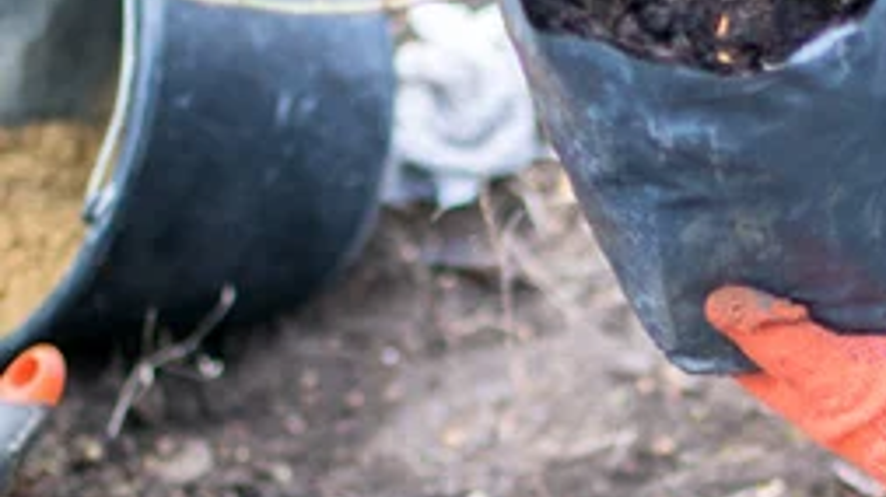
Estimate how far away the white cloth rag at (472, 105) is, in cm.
260.5
